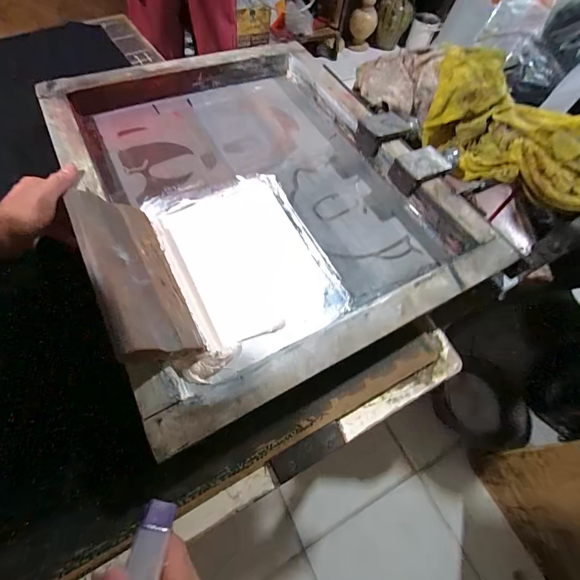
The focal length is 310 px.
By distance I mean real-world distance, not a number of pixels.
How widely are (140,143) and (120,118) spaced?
72mm

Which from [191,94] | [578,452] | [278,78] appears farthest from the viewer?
[578,452]

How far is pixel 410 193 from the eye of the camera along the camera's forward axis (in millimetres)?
479

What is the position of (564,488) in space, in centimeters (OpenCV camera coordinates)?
(64.2, 46.4, 76.7)

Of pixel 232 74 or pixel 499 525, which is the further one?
pixel 499 525

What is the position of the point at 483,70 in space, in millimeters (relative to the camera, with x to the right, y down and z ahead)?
(308, -353, 489)

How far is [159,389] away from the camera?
11.22 inches

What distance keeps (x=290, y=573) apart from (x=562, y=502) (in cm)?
69.4

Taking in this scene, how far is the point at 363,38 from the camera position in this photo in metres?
2.164

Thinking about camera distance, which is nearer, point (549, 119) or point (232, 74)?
point (549, 119)

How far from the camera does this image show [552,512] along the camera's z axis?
32.00 inches

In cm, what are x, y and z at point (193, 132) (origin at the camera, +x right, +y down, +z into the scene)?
(-16.7, -27.2, 50.9)

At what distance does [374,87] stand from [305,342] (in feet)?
1.842

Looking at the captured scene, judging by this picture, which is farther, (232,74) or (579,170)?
(232,74)

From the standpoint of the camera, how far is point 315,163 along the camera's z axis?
0.508m

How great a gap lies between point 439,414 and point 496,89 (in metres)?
0.905

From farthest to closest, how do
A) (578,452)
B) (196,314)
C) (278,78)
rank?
(578,452) → (278,78) → (196,314)

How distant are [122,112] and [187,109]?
0.356 feet

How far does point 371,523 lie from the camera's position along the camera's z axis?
915 mm

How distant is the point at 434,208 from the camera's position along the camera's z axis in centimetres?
45.6

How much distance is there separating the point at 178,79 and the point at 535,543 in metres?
1.355

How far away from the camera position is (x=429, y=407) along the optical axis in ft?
3.431

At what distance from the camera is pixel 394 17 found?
2.039 meters
